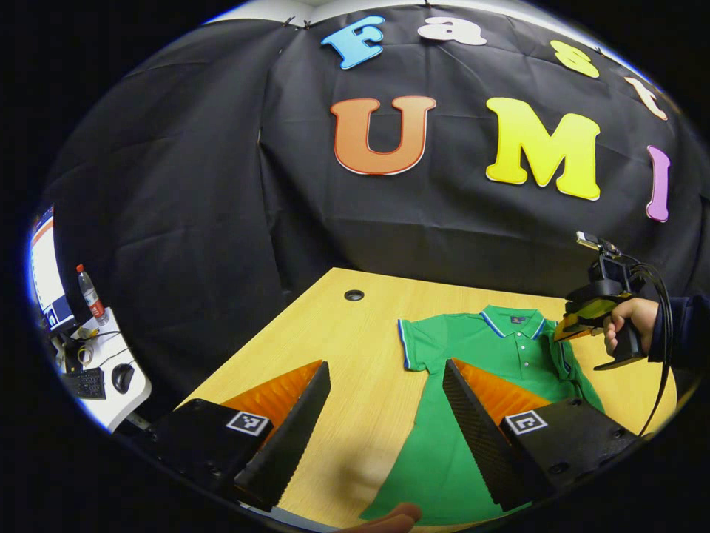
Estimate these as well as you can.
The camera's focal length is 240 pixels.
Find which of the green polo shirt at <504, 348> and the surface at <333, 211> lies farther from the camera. The surface at <333, 211> is more distant.
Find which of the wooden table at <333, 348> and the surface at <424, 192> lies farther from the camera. The surface at <424, 192> is more distant.
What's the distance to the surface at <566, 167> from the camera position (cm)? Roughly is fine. 37 centimetres or so.
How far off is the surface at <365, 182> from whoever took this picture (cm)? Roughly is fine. Somewhere near 63 centimetres.
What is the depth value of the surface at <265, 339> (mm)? I'd estimate 463 millimetres.
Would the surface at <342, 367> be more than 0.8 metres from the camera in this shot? no
